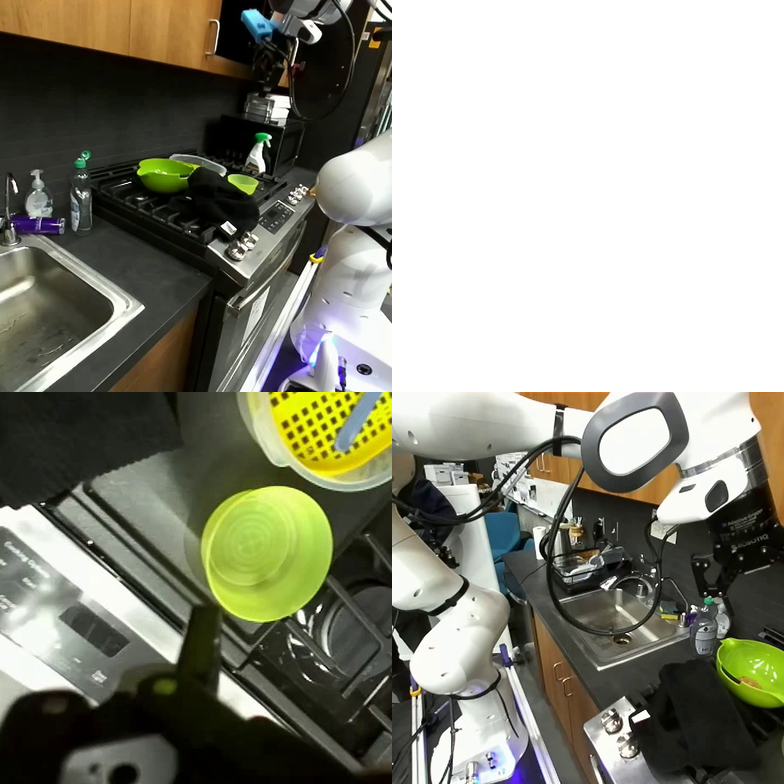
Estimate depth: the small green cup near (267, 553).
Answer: In this image, the depth of the small green cup near (267, 553) is roughly 56 cm.
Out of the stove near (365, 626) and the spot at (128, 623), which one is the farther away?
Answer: When the stove near (365, 626) and the spot at (128, 623) are compared by camera distance, the farther is the stove near (365, 626).
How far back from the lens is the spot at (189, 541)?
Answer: The distance between the camera and the spot at (189, 541) comes out to 54 cm.
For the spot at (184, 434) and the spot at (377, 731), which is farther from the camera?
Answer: Comparing the spot at (184, 434) with the spot at (377, 731), the object at greater depth is the spot at (377, 731).
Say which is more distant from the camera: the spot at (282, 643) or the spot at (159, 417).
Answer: Between the spot at (282, 643) and the spot at (159, 417), the one lying at greater depth is the spot at (282, 643).
